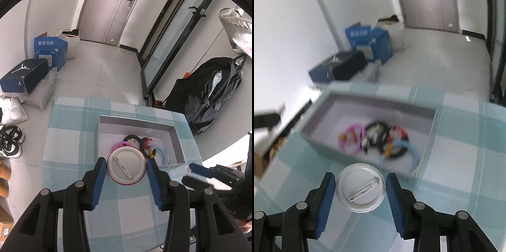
What's the distance to the white badge at (361, 190) from the camera position? (in cm) Leave out the unit.
11.4
what is distance of the box at (372, 105) to the camera
(in cm) Leave out the unit.
23.8
In this picture, how far from the camera is the point at (427, 103)? (in cm) Leave out the unit.
27.5
Between the point at (460, 199) and the jewelry at (377, 139), which is nearer the lens?
point at (460, 199)
Please compute the straight-line distance between the point at (427, 103) and the point at (380, 219). (in cm) Leave out the unit.
21.3
please estimate depth for the point at (332, 102)
(in cm) Leave out the unit.
26.1
how far is it the box at (372, 105) to the white badge at (361, 190)
(in cm) Leave out the unit.
15.1
So how far is the jewelry at (377, 139) from the point at (349, 222)? (in cm) Leave out the unit.
12.8
